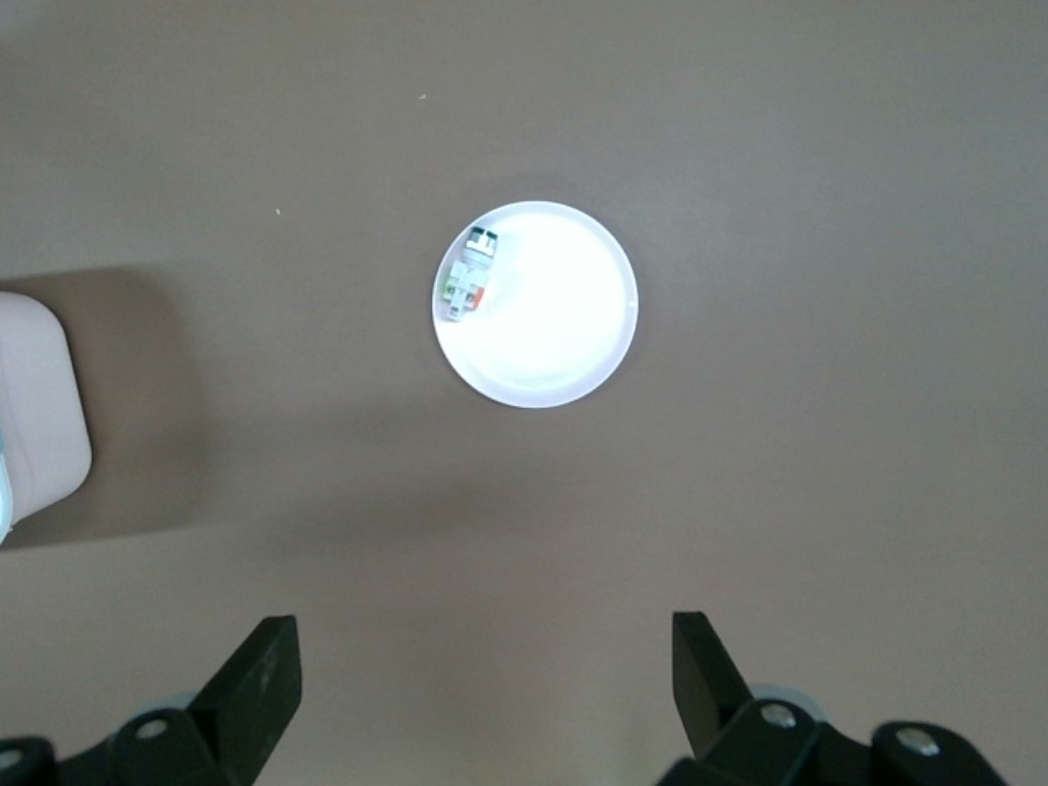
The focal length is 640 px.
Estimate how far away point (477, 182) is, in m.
0.572
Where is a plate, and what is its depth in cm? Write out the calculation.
Pixel: (547, 334)
Edges: (433, 304), (637, 304)
Apparent size = 637 - 433 = 204 px
True size ~ 18.5 cm
Depth = focal length * true size / apparent size = 640 * 18.5 / 204 = 58.0 cm
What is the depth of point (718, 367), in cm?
59.1
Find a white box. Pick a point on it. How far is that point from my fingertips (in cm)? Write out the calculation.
Where the fingertips would meet: at (486, 626), depth ~ 16.4 cm
White box: at (45, 446), depth ~ 53.2 cm
Ahead = object depth - fingertip depth = 53.2 - 16.4 = 36.8 cm
Right of the fingertips ~ -39.9 cm
Down from the fingertips ~ -1.7 cm
Total distance = sqrt(ahead**2 + right**2 + down**2) = sqrt(36.8**2 + (-39.9)**2 + (-1.7)**2) = 54.3 cm
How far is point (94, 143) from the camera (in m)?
0.572
